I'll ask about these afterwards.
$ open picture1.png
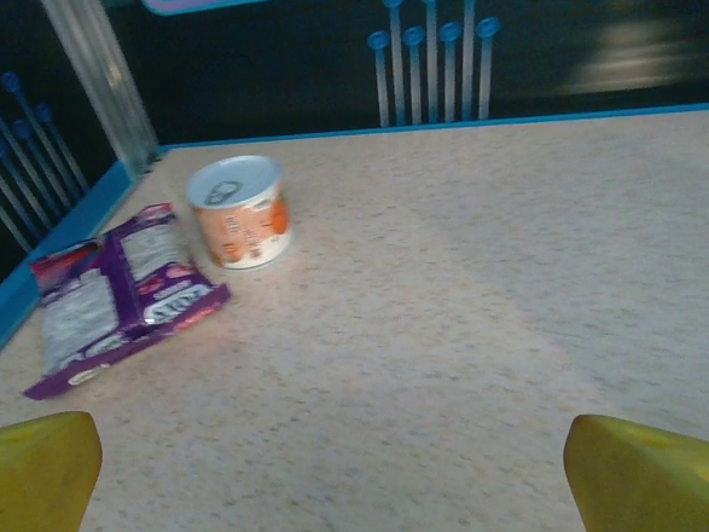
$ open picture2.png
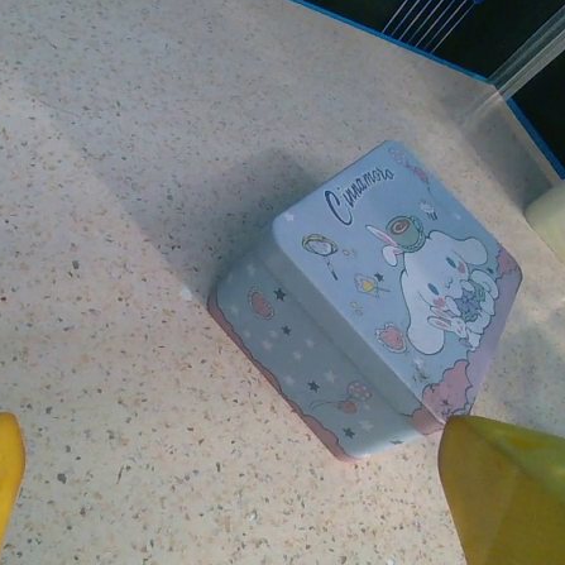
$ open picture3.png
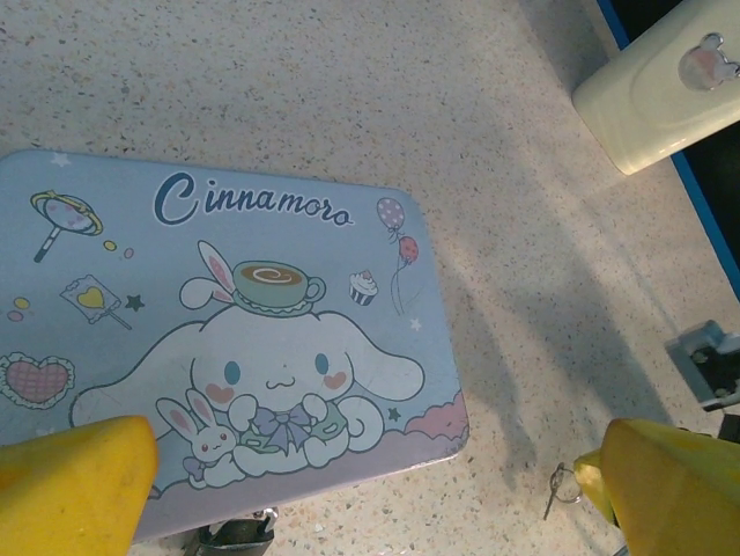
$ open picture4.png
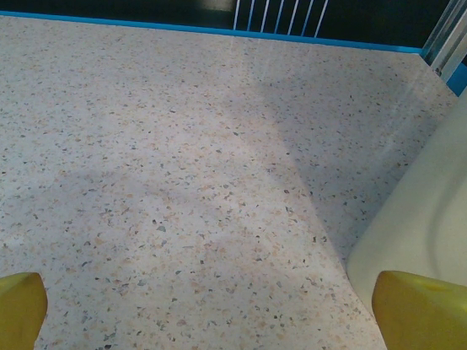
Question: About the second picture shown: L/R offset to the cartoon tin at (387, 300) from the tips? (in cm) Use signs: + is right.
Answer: 7.7

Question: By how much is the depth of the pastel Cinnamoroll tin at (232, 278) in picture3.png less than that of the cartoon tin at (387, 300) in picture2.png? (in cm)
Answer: 7.2

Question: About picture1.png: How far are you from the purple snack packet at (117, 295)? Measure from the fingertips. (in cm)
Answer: 27.9

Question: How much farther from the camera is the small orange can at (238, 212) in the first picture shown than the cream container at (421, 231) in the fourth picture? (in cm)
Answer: 20.5

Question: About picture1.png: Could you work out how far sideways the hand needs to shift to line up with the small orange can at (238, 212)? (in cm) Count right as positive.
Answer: -6.7

